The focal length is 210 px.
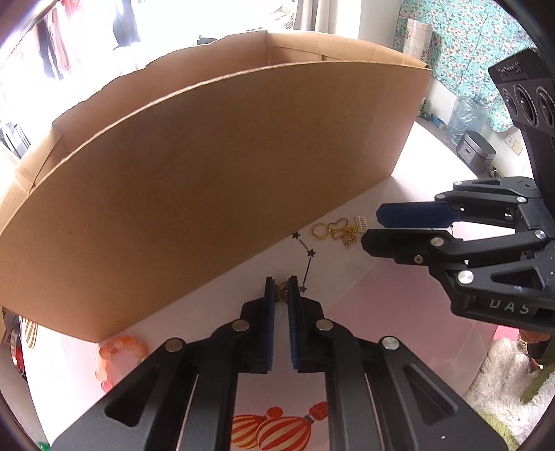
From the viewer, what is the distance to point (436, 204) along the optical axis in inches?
4.02

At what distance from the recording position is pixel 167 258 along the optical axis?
0.279ft

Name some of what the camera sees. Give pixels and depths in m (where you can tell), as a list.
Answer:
- small bronze butterfly charm [282, 293]
- heart charm [334, 230]: 0.144 m
- fluffy rug [502, 374]
- cardboard box [215, 166]: 0.065 m
- black star chain [312, 253]
- orange bead bracelet [117, 353]

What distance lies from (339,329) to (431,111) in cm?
183.3

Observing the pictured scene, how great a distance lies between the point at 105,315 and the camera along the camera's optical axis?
0.084 meters

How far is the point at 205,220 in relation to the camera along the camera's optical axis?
0.269 feet

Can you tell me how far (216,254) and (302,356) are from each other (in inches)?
2.61

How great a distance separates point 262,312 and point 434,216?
0.113 metres

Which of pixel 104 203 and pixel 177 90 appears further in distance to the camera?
pixel 177 90

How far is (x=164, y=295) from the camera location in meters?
0.107

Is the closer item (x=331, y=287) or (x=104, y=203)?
(x=104, y=203)

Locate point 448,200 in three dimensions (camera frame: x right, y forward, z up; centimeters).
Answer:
(10.9, 10.2, 2.1)

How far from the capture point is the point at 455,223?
0.142 m

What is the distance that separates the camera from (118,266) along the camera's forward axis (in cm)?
6.8

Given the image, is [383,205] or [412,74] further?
[383,205]

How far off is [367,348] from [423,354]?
0.237 feet

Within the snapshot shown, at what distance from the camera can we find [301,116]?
2.63 inches

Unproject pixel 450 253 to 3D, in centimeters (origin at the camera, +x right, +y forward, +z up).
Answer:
(7.2, 6.7, -0.8)
